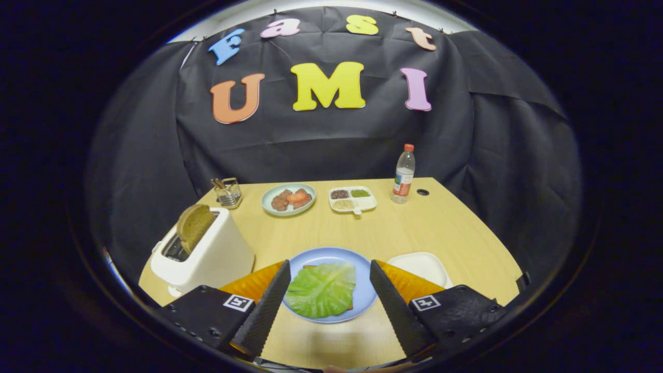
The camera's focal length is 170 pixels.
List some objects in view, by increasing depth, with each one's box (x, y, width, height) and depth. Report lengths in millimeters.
1. green lettuce leaf: [285, 262, 71, 56], 252 mm
2. blue plate: [290, 247, 87, 76], 253 mm
3. plastic bottle: [392, 144, 23, 60], 509 mm
4. metal wire basket: [214, 178, 29, 31], 528 mm
5. white divided tray: [328, 186, 49, 29], 561 mm
6. cooked meat: [271, 189, 21, 22], 575 mm
7. colorful foam letter: [210, 73, 55, 51], 625 mm
8. colorful foam letter: [291, 62, 74, 49], 638 mm
9. colorful foam letter: [400, 68, 31, 43], 680 mm

